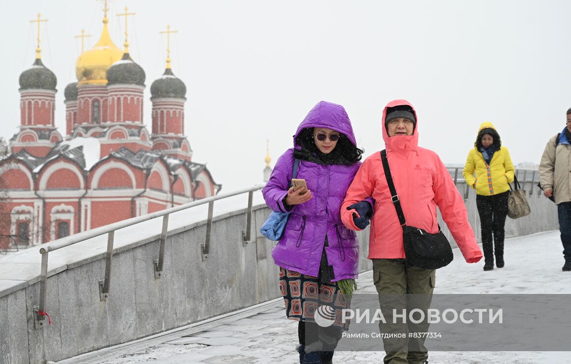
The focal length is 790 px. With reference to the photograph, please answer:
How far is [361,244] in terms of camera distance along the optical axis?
1038 centimetres

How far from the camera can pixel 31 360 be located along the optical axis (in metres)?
5.67

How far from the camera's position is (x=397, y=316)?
4.27 m

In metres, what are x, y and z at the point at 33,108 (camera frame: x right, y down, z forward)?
(-19.13, -5.61, 60.70)

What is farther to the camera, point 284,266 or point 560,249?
point 560,249

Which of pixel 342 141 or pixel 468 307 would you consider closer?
pixel 342 141

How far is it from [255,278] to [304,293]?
4103 millimetres

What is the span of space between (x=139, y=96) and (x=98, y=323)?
53.0 m

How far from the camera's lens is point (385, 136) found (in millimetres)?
4543

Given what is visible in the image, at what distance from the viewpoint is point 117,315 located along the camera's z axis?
656 cm

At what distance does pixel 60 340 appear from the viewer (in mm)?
5946

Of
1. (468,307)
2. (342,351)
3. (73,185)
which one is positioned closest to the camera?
(342,351)

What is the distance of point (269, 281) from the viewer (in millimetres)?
8621

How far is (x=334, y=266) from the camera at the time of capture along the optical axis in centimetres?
430

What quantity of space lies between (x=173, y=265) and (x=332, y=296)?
10.5 ft

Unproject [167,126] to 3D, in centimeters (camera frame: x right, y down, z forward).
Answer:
(-926, -437, 6233)

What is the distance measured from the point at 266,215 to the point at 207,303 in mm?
1356

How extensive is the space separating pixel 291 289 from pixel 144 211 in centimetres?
4959

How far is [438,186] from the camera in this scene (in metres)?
4.46

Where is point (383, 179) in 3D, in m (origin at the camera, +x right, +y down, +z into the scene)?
(0.55, -0.01, 4.41)

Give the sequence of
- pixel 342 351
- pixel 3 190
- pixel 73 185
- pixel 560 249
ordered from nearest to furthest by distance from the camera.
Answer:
1. pixel 342 351
2. pixel 560 249
3. pixel 3 190
4. pixel 73 185

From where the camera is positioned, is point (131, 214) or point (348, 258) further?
point (131, 214)

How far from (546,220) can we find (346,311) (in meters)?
12.7
